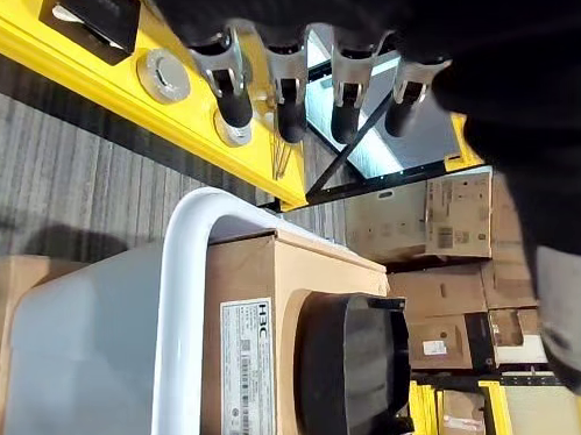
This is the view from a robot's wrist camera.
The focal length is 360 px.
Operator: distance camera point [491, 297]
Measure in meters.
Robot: 1.557
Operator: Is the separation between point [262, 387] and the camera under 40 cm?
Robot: yep
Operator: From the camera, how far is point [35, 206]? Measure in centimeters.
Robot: 57.9
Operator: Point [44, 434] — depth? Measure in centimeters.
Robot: 36.4
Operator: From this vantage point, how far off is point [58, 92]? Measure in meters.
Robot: 0.650
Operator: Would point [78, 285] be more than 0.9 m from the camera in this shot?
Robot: nope
